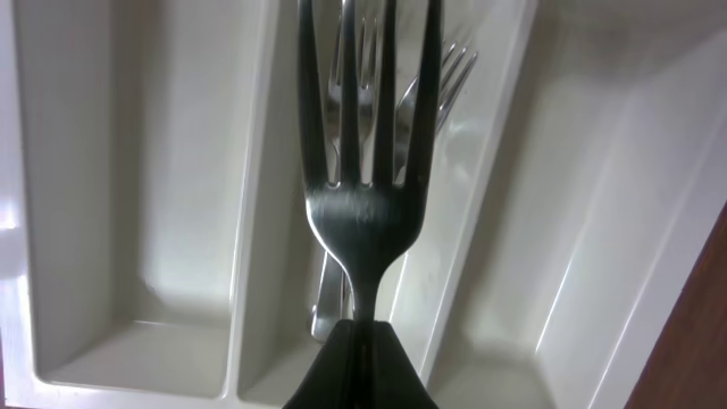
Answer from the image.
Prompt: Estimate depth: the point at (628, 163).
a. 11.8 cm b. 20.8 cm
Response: b

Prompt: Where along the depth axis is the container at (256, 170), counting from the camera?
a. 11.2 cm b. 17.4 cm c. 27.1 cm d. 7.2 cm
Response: b

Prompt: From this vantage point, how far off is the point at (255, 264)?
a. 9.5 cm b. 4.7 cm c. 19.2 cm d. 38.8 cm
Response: c

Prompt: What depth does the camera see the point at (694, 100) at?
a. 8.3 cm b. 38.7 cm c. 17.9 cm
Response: c

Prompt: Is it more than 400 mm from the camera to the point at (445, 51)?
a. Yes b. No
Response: b

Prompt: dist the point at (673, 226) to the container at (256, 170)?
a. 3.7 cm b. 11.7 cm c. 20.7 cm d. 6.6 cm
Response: c

